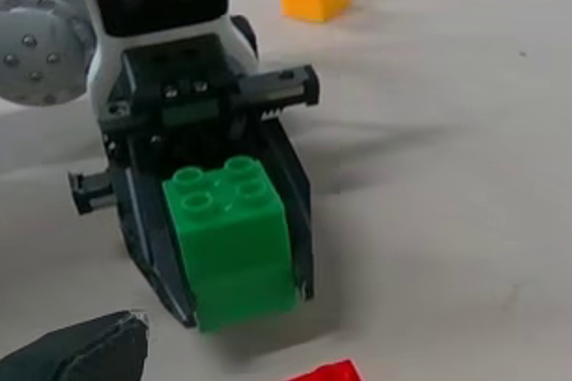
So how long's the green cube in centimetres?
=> 4.5 centimetres
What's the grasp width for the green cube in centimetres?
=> 3.1 centimetres
